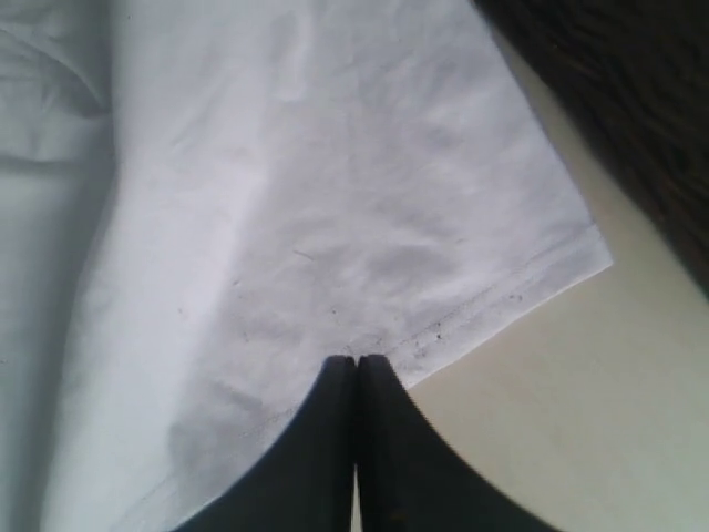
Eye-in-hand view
* **pixel (x=504, y=254) distance from lens:** 27 cm
* **3D dist pixel (x=507, y=47) to pixel (x=691, y=379):** 18 cm
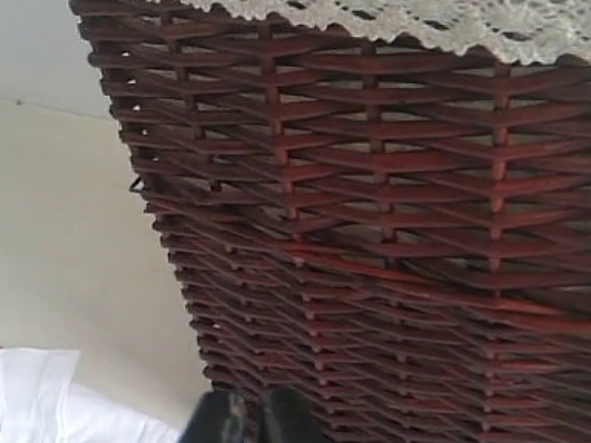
* **pixel (x=283, y=303) distance from lens:** 37 cm
* **3D dist pixel (x=351, y=148) to pixel (x=454, y=198):** 4 cm
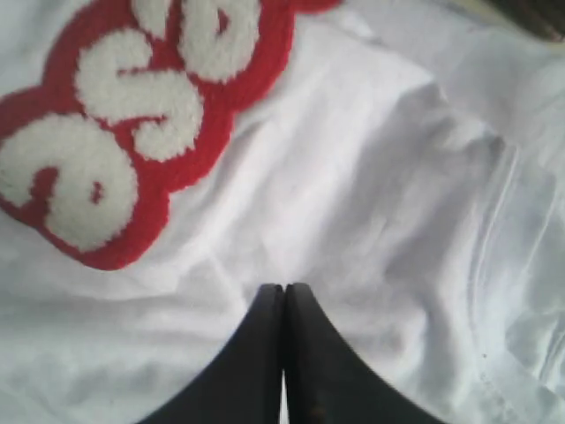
* **pixel (x=256, y=234) distance from lens:** 18 cm
* **3D dist pixel (x=187, y=284) to pixel (x=251, y=201):** 4 cm
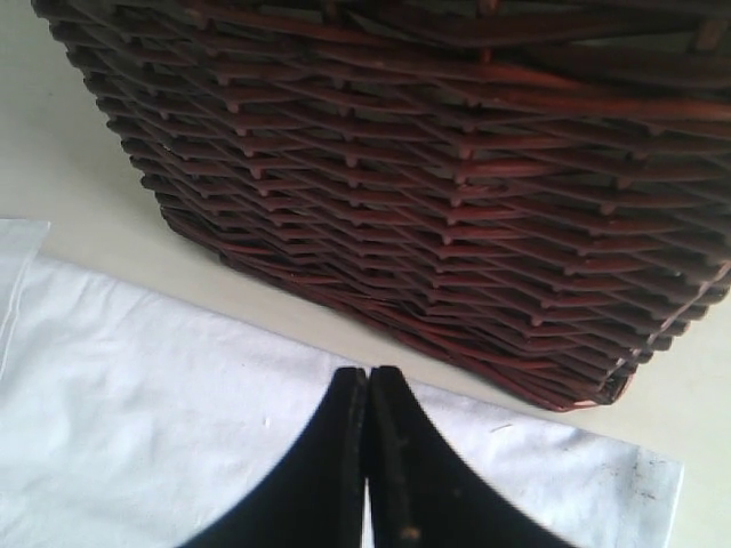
* **pixel (x=209, y=475) distance from lens:** 28 cm
* **3D dist pixel (x=599, y=515) to pixel (x=209, y=475):** 19 cm
